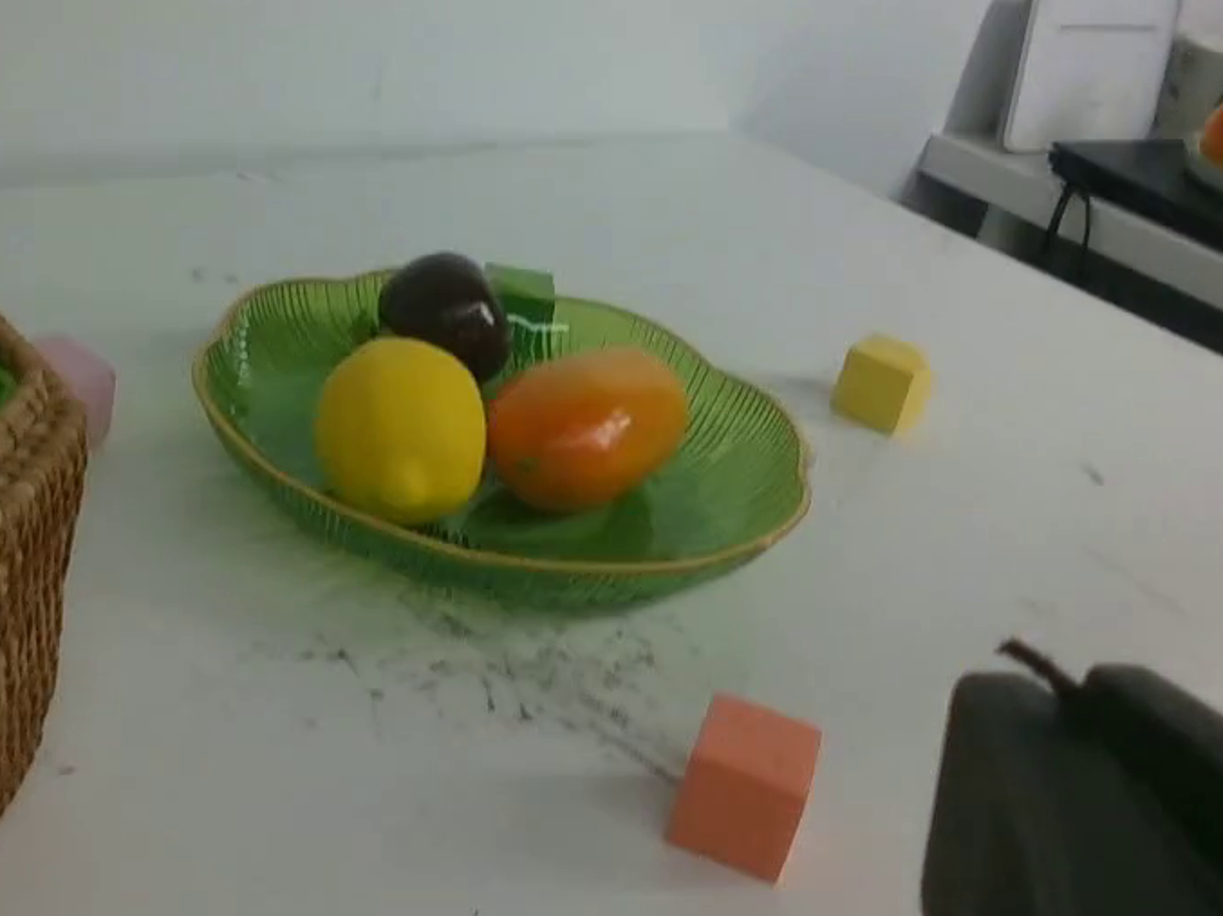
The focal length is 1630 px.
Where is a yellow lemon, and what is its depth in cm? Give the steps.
Pixel: (398, 412)
Endpoints: (315, 430), (485, 430)
Span in the image = 485 - 315 = 170 px
Real span: about 6.2 cm
Depth = focal length * real span / span in the image = 1630 * 6.2 / 170 = 59.4 cm
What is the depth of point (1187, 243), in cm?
116.9
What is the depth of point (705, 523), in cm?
62.8
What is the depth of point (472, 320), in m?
0.674
